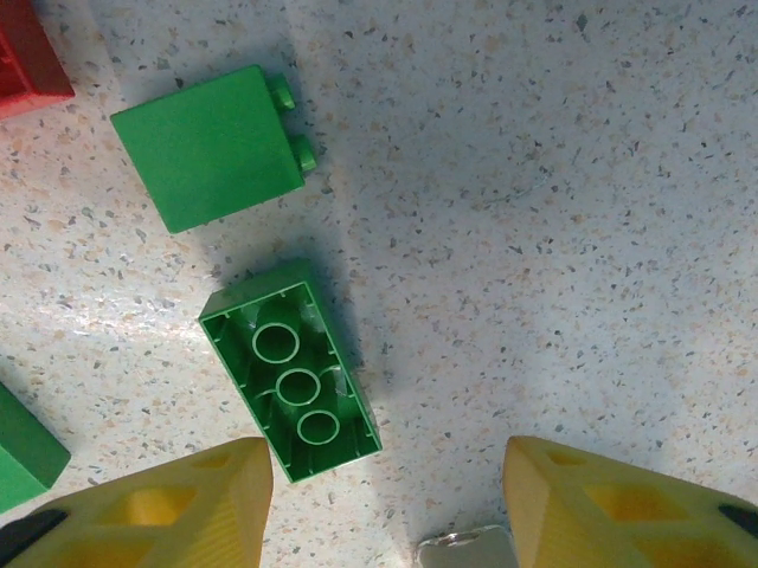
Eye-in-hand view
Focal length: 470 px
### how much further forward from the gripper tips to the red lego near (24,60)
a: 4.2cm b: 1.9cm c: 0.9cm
a: 4.2cm

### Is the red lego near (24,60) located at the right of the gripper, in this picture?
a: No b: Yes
a: No

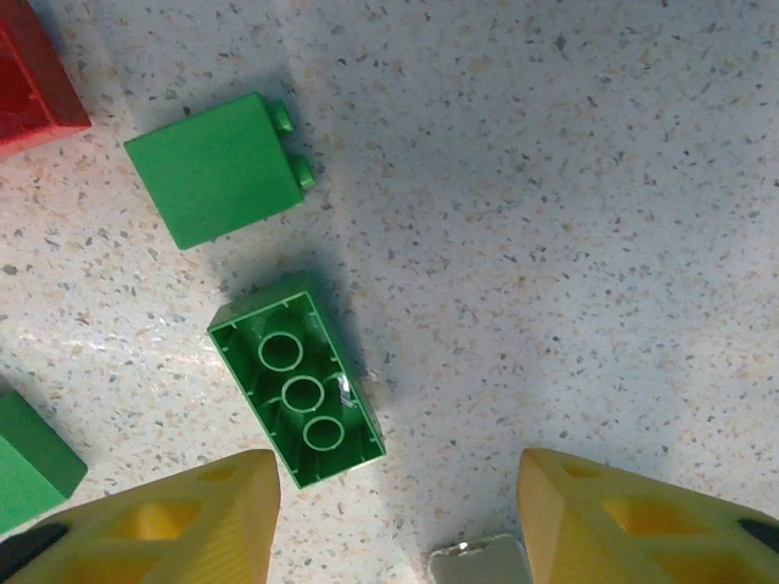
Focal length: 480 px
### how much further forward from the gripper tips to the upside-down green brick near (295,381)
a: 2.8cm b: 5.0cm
b: 5.0cm

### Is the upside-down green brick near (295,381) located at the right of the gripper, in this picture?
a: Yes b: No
b: No

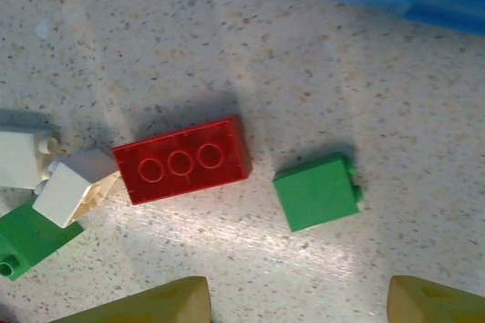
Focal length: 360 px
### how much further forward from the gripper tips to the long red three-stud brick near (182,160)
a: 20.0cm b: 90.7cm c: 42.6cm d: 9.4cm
d: 9.4cm

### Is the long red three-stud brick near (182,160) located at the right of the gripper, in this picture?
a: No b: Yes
a: No

